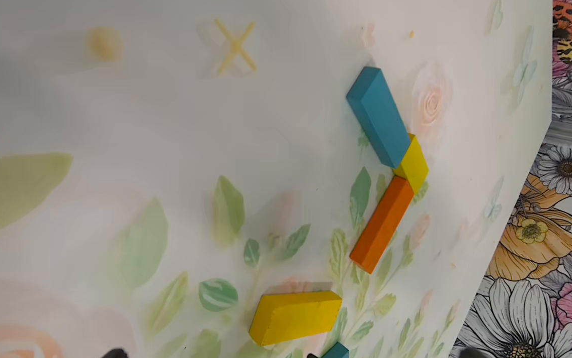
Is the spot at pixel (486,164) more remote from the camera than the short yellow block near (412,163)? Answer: Yes
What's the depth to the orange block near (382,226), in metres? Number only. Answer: 0.310
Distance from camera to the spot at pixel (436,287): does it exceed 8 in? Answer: Yes
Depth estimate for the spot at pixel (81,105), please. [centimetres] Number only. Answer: 13.6
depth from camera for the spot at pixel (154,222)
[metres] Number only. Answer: 0.171
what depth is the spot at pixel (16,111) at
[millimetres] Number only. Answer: 124
